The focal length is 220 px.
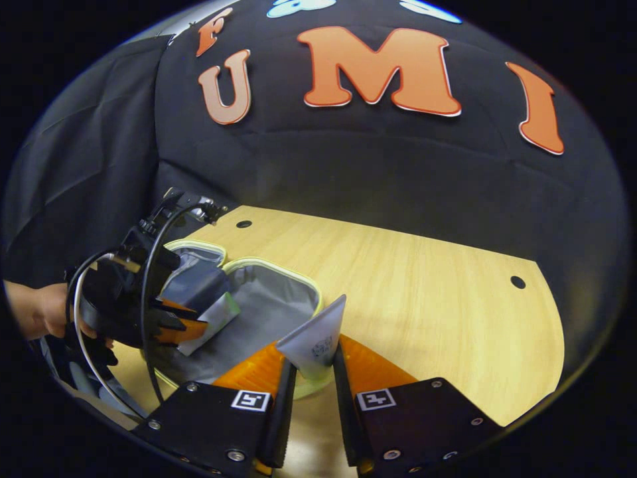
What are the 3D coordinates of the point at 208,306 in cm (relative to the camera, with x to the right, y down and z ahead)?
(-19.6, 13.5, 32.6)

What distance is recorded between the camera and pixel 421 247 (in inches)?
21.54

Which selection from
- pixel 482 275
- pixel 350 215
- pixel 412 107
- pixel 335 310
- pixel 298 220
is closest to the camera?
pixel 335 310

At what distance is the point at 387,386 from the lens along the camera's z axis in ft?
0.231

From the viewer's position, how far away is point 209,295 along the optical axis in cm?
33.2

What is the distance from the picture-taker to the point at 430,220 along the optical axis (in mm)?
534

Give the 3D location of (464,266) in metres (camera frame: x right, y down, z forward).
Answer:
(0.383, 0.078, 0.462)

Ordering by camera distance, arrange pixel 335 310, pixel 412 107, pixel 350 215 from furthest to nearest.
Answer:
pixel 350 215 > pixel 412 107 > pixel 335 310

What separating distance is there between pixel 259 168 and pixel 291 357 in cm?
69.0

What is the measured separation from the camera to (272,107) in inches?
19.66

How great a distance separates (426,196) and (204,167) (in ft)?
2.727

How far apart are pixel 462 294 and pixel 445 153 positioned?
1.205 feet

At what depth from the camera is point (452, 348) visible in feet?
0.887

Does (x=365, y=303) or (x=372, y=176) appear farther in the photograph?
(x=372, y=176)

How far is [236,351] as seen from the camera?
0.280 meters

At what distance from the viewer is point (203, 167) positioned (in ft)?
2.522

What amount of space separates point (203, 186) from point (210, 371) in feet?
2.720

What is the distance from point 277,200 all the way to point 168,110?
70.9 cm

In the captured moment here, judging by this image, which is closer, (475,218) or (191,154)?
(475,218)

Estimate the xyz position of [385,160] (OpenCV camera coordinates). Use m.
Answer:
(0.168, -0.224, 0.487)

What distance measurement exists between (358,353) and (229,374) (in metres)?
0.074

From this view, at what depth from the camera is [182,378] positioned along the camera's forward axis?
0.695ft

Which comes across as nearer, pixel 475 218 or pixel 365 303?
pixel 365 303
